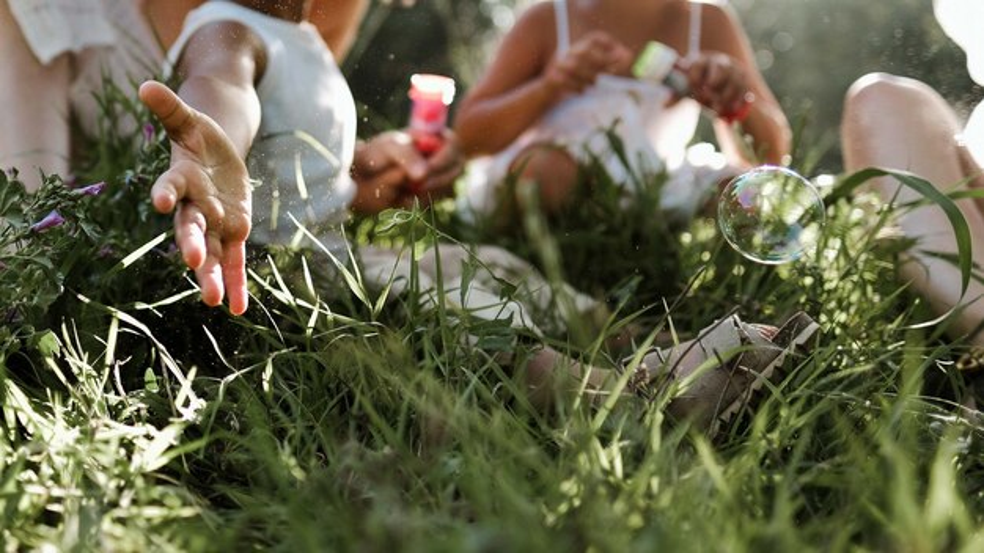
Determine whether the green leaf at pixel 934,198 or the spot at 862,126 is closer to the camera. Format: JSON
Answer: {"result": "green leaf at pixel 934,198"}
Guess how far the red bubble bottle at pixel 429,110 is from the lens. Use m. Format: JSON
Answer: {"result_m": 2.0}
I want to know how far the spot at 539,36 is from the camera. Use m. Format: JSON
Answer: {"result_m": 2.0}
